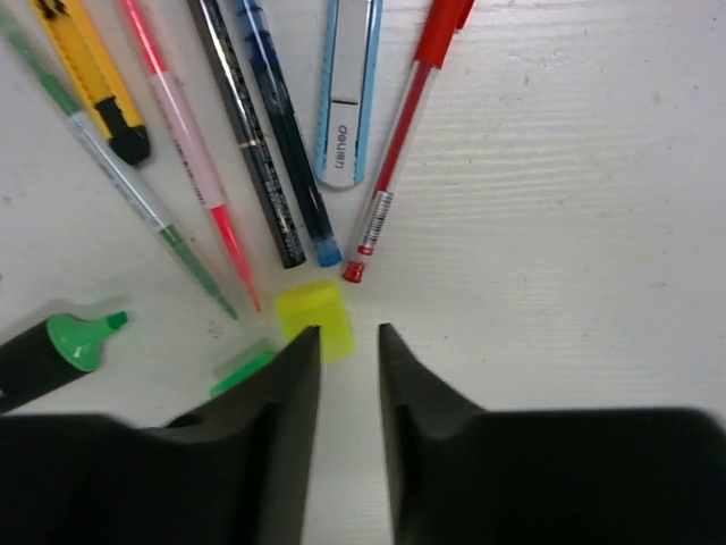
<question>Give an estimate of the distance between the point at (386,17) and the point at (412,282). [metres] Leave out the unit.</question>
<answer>0.099</answer>
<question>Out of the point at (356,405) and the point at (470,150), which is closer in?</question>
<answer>point at (470,150)</answer>
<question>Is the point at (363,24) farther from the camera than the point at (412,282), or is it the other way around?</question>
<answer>point at (412,282)</answer>
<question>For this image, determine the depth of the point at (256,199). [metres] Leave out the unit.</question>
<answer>0.174</answer>
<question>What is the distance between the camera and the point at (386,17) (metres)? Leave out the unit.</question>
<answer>0.153</answer>
